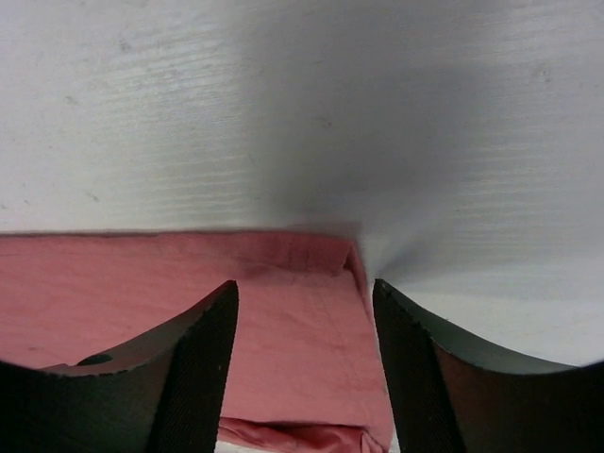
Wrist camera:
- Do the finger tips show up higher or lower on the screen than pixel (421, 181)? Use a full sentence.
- In the photo, the finger tips appear lower than pixel (421, 181).
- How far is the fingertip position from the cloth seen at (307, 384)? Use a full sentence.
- The distance separating the cloth from the fingertips is 14.2 cm.
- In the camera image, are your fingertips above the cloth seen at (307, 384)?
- Yes.
